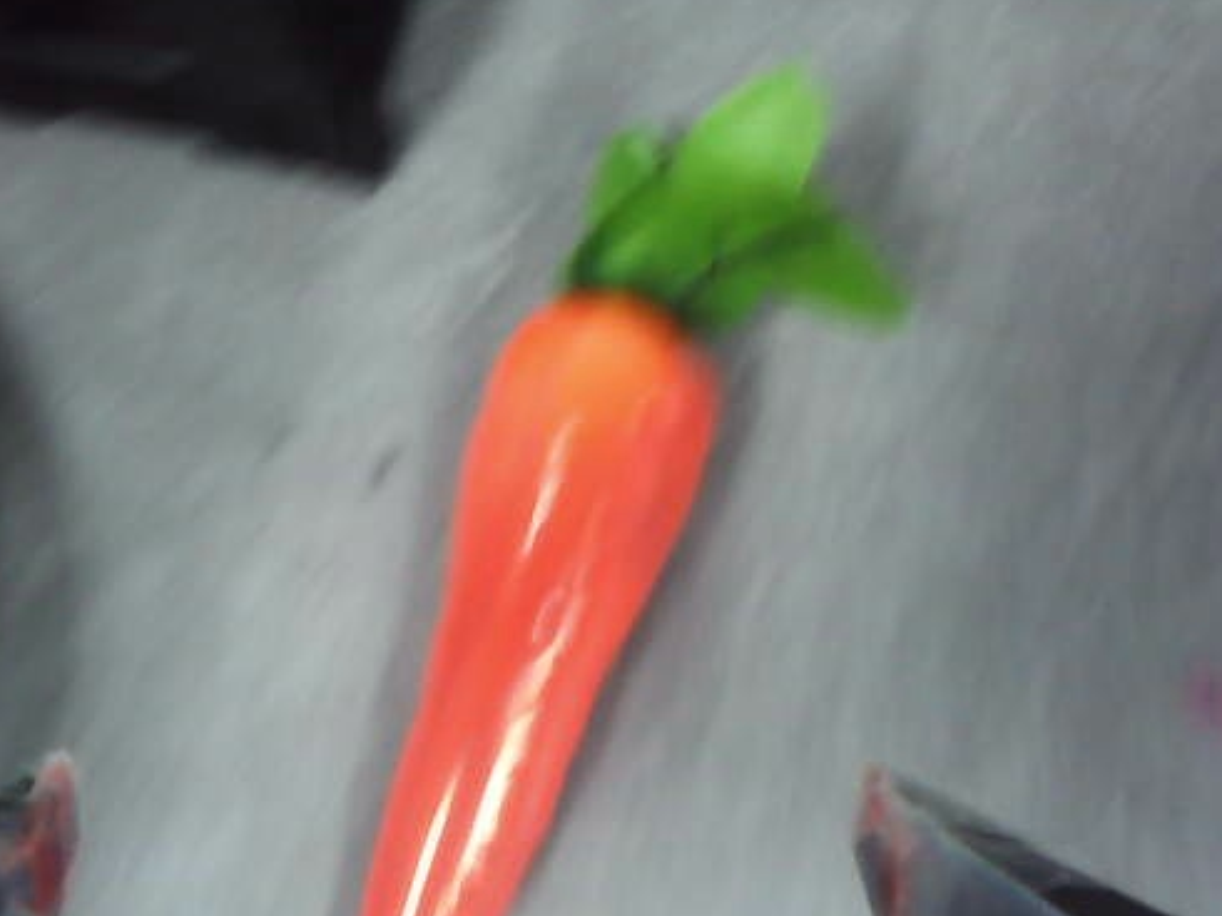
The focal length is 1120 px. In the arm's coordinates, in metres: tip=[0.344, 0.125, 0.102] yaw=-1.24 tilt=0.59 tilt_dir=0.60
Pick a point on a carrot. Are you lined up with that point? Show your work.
Carrot: pixel (543, 635)
Going straight down, the gripper lands at: (535, 798)
Offset right in the picture ≈ 0.002 m
Offset up in the picture ≈ 0.028 m
Picture right, in the arm's axes = (cos(yaw), sin(yaw)) = (cos(-1.24), sin(-1.24)) = (0.325, -0.946)
Picture up, in the arm's axes = (-sin(yaw), cos(yaw)) = (0.946, 0.325)
Move = offset right × picture right + offset up × picture up = 0.002 × (0.325, -0.946) + 0.028 × (0.946, 0.325) = (0.027, 0.007) m
Goal = tip + move = (0.344, 0.125) + (0.027, 0.007) = (0.371, 0.132) m
Distance to move = √(0.027² + 0.007²) = 0.028 m
Lined up (within 0.02 m)? 0.028 ≥ 0.02, so no
